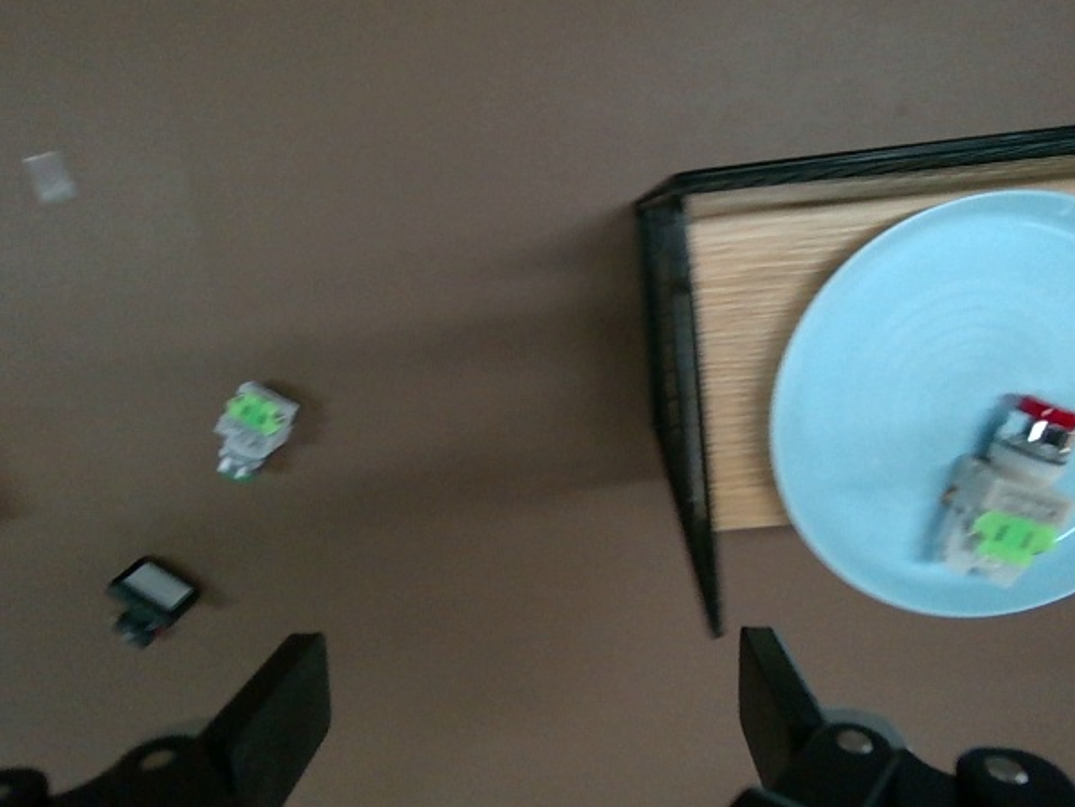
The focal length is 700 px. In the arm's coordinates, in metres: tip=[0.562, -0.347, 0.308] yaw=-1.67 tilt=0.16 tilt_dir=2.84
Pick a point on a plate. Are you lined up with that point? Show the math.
Plate: pixel (998, 294)
Spot straight below the gripper: (581, 361)
Offset right in the picture ~ 0.182 m
Offset up in the picture ~ 0.063 m
Picture right, in the arm's axes = (cos(yaw), sin(yaw)) = (cos(-1.67), sin(-1.67)) = (-0.099, -0.995)
Picture up, in the arm's axes = (-sin(yaw), cos(yaw)) = (0.995, -0.099)
Move = offset right * picture right + offset up * picture up = 0.182 * (-0.099, -0.995) + 0.063 * (0.995, -0.099) = (0.045, -0.187) m
New position = tip + move = (0.562, -0.347) + (0.045, -0.187) = (0.607, -0.534) m
Length of the move = sqrt(0.045**2 + (-0.187)**2) = 0.192 m
Lined up (within 0.02 m)? 0.192 >= 0.02, so no
